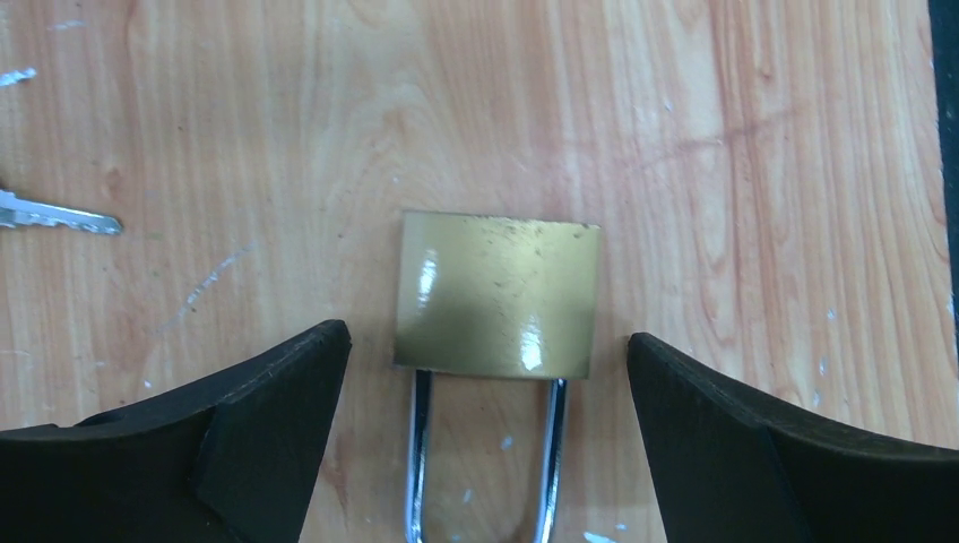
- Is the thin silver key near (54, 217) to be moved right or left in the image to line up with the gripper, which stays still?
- Right
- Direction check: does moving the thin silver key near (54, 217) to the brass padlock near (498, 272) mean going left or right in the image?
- Right
